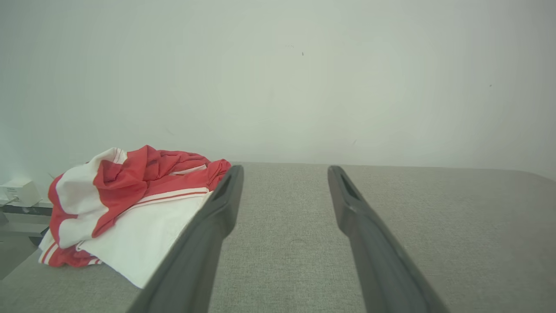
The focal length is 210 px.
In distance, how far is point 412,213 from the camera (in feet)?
1.07

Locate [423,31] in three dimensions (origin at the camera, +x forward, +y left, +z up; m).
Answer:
(0.548, -0.386, 0.313)

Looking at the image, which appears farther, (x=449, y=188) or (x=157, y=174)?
(x=449, y=188)

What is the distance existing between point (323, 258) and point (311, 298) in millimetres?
49

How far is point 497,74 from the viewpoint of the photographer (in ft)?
1.93

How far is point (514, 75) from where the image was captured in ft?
1.93

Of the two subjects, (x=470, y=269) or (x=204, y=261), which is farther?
(x=470, y=269)

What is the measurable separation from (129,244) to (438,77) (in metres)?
0.79

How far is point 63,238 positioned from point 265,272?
0.22 meters

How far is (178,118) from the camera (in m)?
0.64

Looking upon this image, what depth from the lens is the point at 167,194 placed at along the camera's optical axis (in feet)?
0.98

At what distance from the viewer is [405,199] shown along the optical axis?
360 mm

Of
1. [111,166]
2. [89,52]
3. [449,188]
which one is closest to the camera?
[111,166]

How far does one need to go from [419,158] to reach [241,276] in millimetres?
683

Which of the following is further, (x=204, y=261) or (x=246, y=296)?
(x=246, y=296)

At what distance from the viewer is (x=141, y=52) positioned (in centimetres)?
56.7

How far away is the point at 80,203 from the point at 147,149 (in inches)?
4.50

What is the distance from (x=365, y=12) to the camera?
1.749 ft

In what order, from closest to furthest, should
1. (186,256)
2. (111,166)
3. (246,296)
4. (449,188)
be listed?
(186,256) < (246,296) < (111,166) < (449,188)

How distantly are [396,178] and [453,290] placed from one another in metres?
0.24

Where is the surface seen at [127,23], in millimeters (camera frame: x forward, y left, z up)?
(539, 389, 330)

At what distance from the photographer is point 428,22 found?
1.775 feet

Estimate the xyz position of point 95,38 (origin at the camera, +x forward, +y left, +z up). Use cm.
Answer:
(55.2, 48.8, 30.0)
